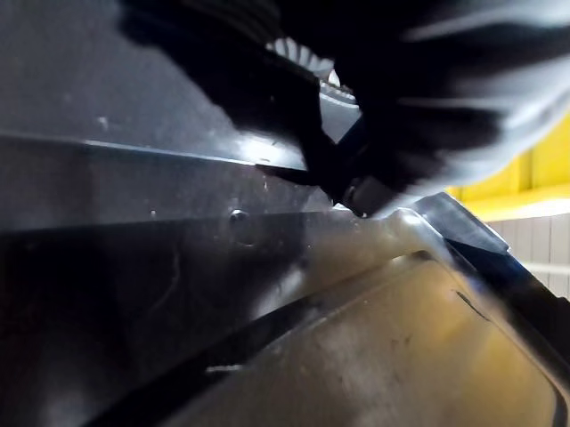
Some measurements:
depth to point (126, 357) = 6.8 centimetres
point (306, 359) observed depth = 9.3 centimetres
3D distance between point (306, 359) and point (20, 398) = 7.3 centimetres
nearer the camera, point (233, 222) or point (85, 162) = point (85, 162)
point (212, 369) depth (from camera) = 7.6 centimetres
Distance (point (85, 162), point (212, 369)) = 6.3 centimetres
